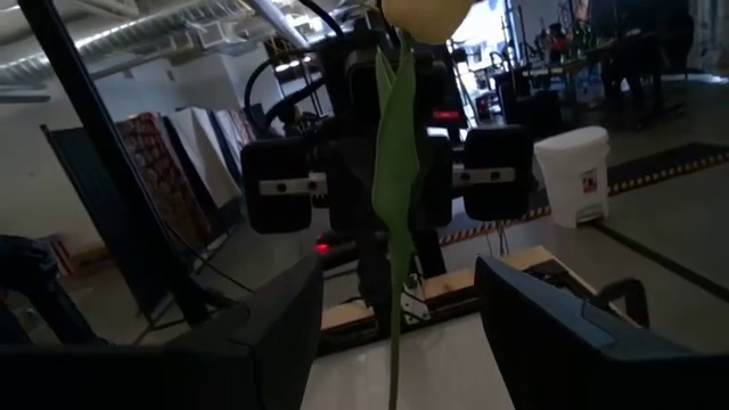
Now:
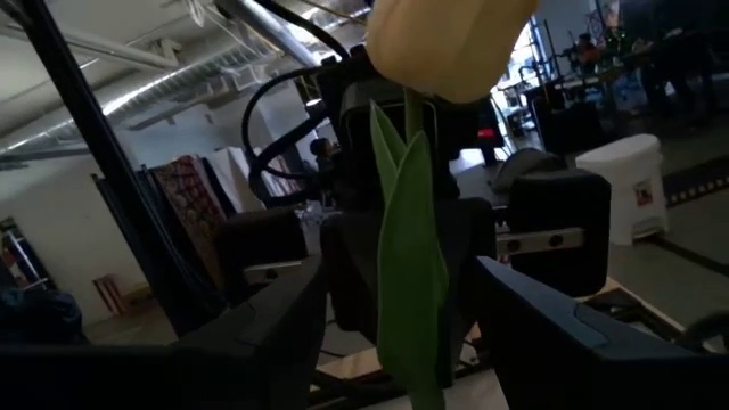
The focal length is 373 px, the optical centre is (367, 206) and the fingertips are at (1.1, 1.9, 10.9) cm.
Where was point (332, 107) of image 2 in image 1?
[331, 73]
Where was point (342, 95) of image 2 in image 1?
[344, 60]
